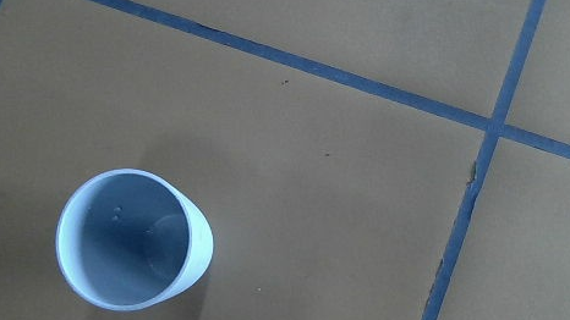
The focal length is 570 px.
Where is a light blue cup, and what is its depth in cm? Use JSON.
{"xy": [133, 241], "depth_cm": 41.0}
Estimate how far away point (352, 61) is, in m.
0.428
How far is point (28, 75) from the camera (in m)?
0.439
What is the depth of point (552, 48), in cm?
42.1
